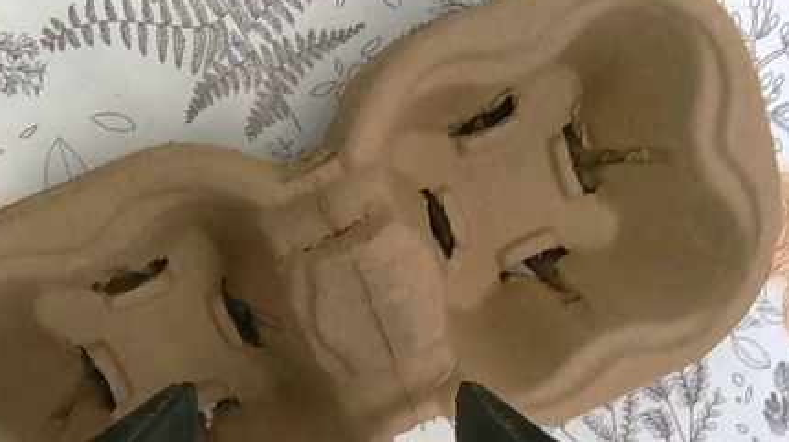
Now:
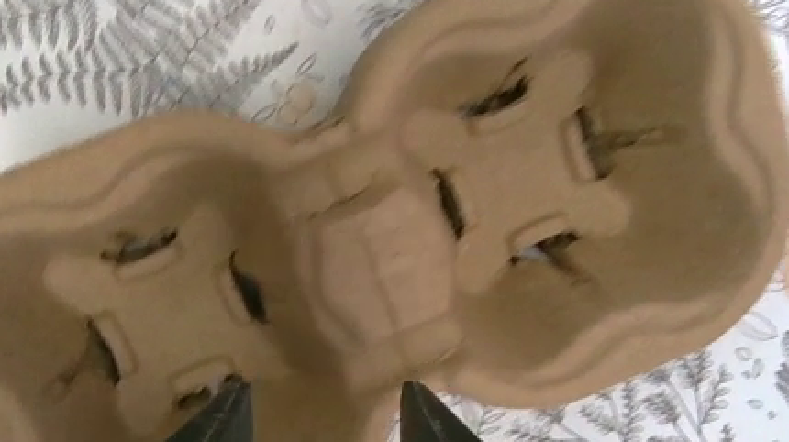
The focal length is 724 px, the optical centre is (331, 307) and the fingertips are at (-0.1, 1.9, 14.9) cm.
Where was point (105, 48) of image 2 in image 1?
[173, 1]
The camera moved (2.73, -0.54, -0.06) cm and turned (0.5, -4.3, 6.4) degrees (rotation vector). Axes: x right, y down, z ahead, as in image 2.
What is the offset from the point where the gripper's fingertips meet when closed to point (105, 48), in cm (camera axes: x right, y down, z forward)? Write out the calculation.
In image 1: (173, 1)
Lens distortion: small
Corrected for the turn = (173, 1) rotated by (-0.5, 4.3, -6.4) degrees = (197, 29)
Shift in x = 197 − 105 = 92 px
Pixels from centre = 197 − 331 = -134 px
Depth = (focal length × move right − pixels from centre × move ahead) ÷ shift = (724 × 2.73 − (-134) × (-0.06)) ÷ 92 = (1976.52 − 8.04) ÷ 92 = 1968.48 ÷ 92 = 21.4 cm
Right of the camera = (x − centre x) × depth ÷ focal length = (105 − 331) × 21.4 ÷ 724 = -6.7 cm
Down from the camera = (y − centre y) × depth ÷ focal length = (48 − 307) × 21.4 ÷ 724 = -7.7 cm
Offset = (right, down, depth) − fingertips = (-6.7, -7.7, 21.4) − (-0.1, 1.9, 14.9) = (-6.6, -9.6, 6.5) cm
Between the fingers? no
